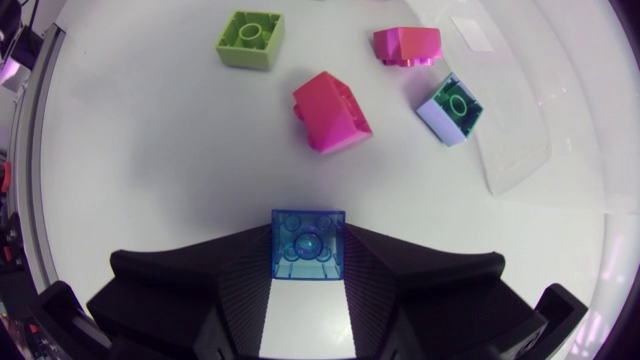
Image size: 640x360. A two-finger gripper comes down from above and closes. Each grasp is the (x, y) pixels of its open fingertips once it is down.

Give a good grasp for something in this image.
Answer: [[408, 91], [461, 154]]

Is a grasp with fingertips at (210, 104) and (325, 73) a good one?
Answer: No

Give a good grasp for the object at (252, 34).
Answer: [[203, 65], [307, 32]]

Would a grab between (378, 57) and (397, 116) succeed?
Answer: No

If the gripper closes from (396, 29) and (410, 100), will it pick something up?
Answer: Yes

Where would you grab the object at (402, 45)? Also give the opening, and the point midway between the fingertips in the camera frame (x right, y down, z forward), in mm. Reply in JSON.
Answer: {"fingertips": [[371, 20], [409, 94]], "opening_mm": 60, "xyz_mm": [50, -73, 125]}

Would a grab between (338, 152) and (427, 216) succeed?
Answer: No

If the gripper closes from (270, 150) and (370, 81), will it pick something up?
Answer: Yes

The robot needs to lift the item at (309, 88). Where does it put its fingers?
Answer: [[281, 141], [377, 106]]

